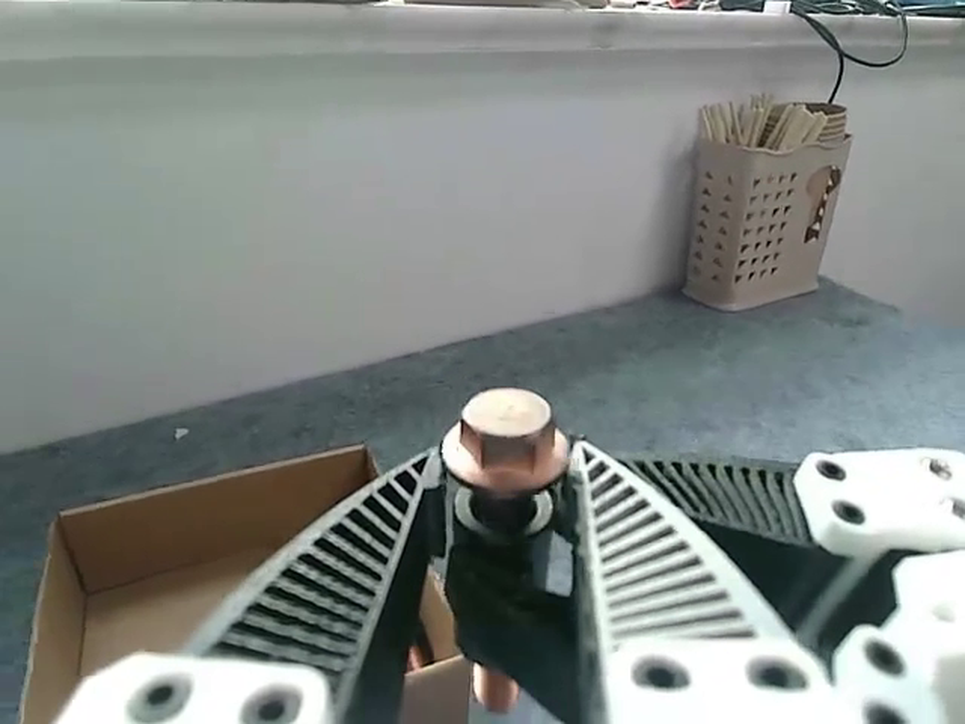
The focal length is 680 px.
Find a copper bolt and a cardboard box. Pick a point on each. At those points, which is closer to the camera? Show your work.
Copper bolt: at (507, 448), depth ~ 11.0 cm
Cardboard box: at (139, 566), depth ~ 35.0 cm
Compare the depths: 11.0 < 35.0
Answer: copper bolt
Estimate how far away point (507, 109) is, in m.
0.529
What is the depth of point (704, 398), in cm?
52.5
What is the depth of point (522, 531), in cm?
12.2
